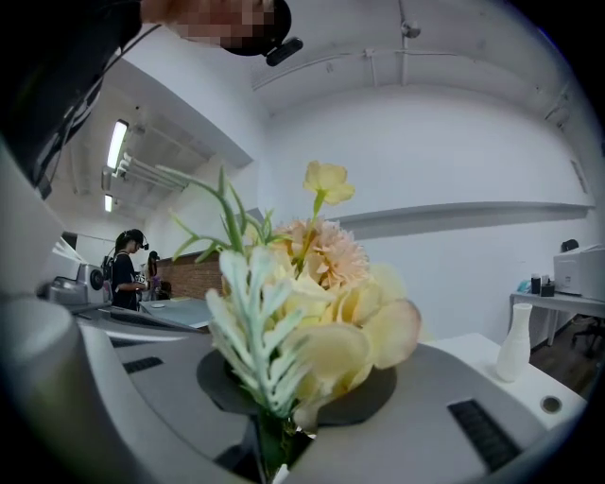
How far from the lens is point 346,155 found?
1.001m

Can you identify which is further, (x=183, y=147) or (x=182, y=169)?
(x=182, y=169)

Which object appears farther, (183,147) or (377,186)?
(183,147)

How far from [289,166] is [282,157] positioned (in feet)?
0.557

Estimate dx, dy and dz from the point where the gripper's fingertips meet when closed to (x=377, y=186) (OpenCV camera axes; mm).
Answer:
(525, -462, 775)

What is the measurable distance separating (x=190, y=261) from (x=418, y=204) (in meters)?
2.707

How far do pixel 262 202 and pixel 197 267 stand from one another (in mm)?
1502

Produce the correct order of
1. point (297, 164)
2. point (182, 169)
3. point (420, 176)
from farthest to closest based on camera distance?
1. point (182, 169)
2. point (297, 164)
3. point (420, 176)

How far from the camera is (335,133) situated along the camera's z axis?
3.501 feet

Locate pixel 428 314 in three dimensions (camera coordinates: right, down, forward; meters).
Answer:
(0.869, 0.472, 0.741)

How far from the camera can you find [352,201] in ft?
3.078

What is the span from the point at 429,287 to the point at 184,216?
9.915ft

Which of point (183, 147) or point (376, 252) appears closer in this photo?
point (376, 252)

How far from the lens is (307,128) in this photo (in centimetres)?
118.5

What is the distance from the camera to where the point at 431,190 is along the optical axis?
2.400ft

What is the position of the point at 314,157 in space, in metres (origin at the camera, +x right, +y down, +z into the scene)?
(0.100, -0.756, 1.106)

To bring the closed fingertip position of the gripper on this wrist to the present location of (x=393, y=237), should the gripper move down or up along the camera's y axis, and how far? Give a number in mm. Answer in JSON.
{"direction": "up", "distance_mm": 111}

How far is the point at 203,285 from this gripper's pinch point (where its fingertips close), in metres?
2.087

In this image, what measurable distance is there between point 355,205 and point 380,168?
0.348 metres

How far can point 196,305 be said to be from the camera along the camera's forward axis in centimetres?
132.7

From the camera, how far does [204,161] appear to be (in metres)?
1.975

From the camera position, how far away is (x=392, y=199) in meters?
0.832

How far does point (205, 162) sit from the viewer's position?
6.353ft

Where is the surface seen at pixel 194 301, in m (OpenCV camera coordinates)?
(-1.395, 0.711, 1.521)

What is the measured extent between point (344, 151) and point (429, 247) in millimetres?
965

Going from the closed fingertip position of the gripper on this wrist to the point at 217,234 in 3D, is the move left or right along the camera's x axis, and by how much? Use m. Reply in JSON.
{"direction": "left", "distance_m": 0.934}

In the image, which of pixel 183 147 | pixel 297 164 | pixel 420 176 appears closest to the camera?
pixel 420 176
